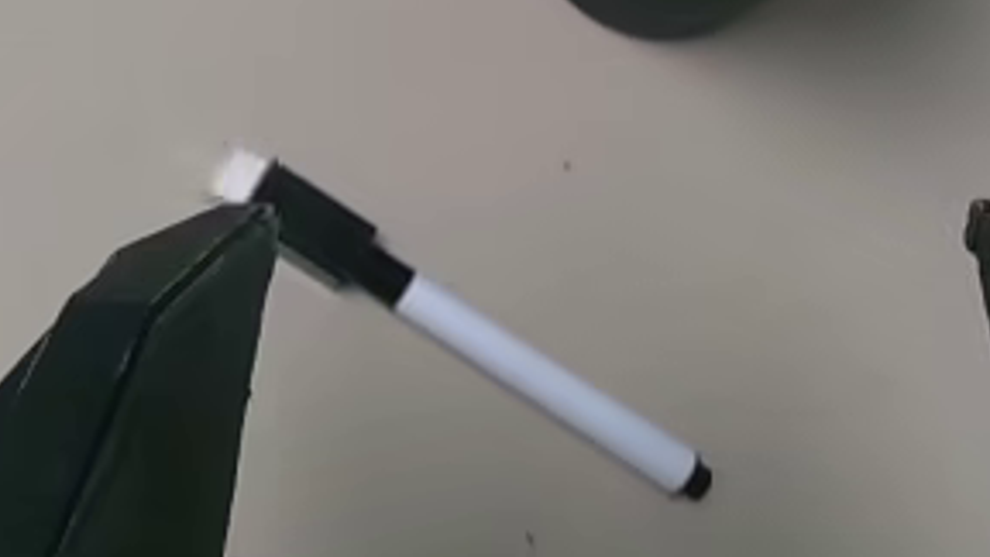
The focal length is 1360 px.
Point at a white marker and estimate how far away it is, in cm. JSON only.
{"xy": [317, 228], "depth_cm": 23.9}
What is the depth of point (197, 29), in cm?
24.9
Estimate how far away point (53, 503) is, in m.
0.081
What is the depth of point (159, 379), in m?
0.096
